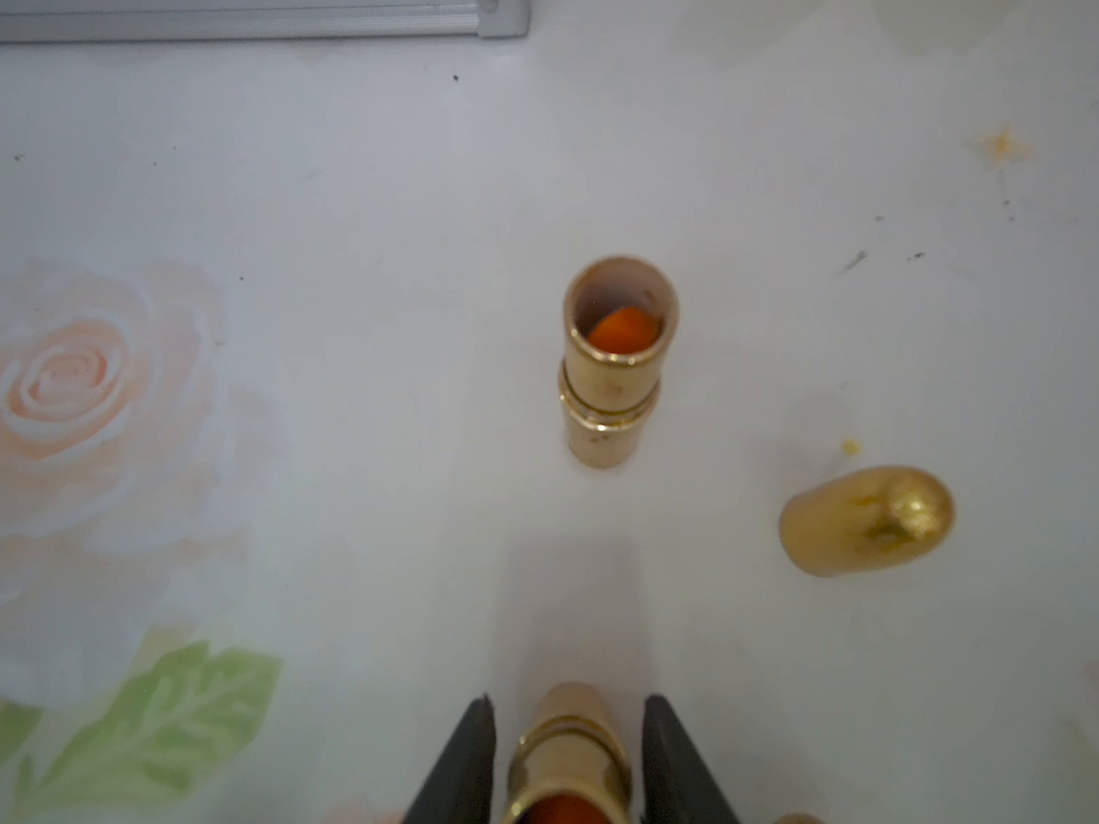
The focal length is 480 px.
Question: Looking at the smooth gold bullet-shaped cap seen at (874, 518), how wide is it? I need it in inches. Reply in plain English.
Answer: The breadth of the smooth gold bullet-shaped cap seen at (874, 518) is about 0.7 inches.

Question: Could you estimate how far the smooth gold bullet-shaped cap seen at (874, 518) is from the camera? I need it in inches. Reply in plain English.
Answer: In this image, the depth of the smooth gold bullet-shaped cap seen at (874, 518) is roughly 3.4 inches.

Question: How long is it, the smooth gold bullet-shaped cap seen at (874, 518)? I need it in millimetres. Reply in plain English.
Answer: Measured along its longest side, the smooth gold bullet-shaped cap seen at (874, 518) is about 37 millimetres.

